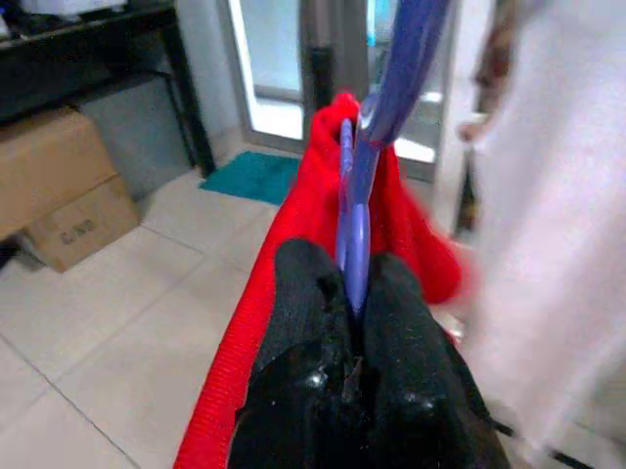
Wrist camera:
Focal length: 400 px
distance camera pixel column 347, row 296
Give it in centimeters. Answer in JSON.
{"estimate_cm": 7.8}

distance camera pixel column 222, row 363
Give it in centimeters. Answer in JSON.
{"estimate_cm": 9.9}

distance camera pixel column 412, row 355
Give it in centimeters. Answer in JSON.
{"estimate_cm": 6.1}

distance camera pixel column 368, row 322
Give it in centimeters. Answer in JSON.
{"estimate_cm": 7.1}

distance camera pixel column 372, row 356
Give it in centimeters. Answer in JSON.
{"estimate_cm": 6.4}

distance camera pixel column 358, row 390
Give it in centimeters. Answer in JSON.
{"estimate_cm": 6.2}

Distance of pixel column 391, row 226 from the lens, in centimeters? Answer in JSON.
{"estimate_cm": 12.1}

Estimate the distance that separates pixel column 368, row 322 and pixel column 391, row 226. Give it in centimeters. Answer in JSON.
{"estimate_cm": 5.6}

